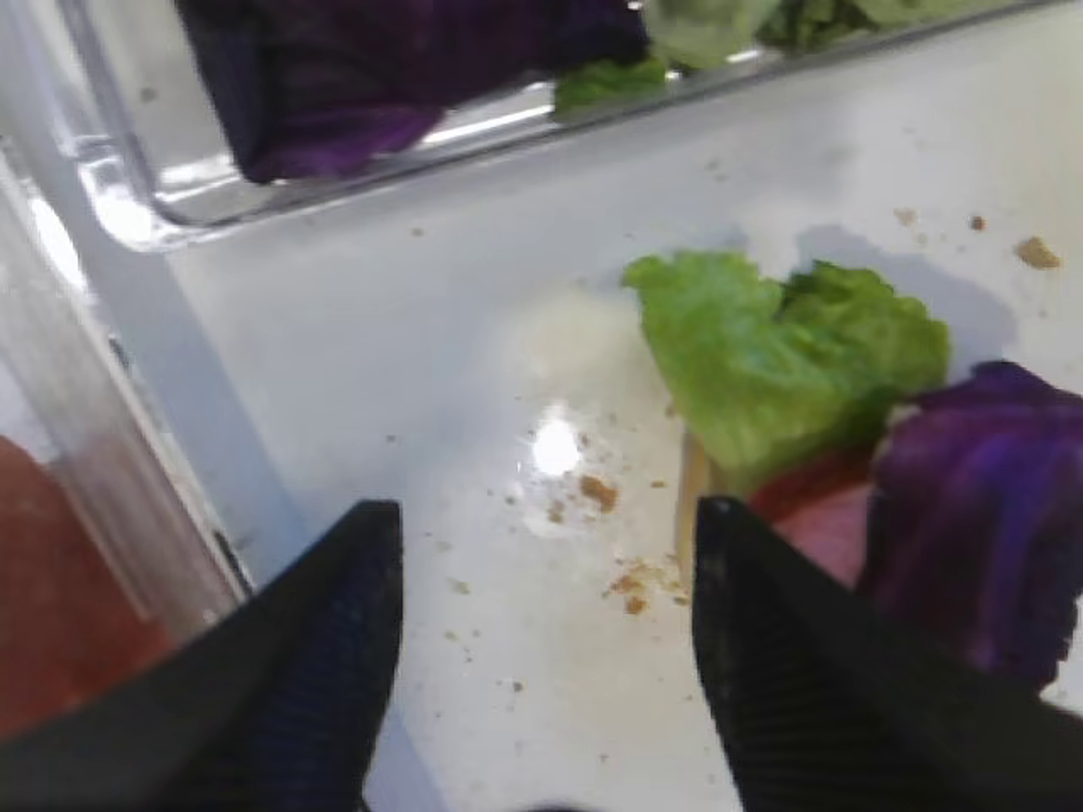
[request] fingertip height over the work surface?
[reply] 0.094 meters.
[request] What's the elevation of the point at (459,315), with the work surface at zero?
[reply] 0.000 meters.
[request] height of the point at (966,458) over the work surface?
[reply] 0.058 meters.
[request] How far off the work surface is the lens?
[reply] 0.204 meters.
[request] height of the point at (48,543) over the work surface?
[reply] 0.032 meters.
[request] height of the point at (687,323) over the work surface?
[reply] 0.030 meters.
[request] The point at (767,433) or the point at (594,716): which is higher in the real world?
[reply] The point at (767,433).
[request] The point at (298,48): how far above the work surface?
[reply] 0.017 meters.
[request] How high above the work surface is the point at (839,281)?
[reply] 0.018 meters.
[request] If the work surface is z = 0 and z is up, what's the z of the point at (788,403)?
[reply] 0.036 meters.
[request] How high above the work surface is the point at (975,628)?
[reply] 0.062 meters.
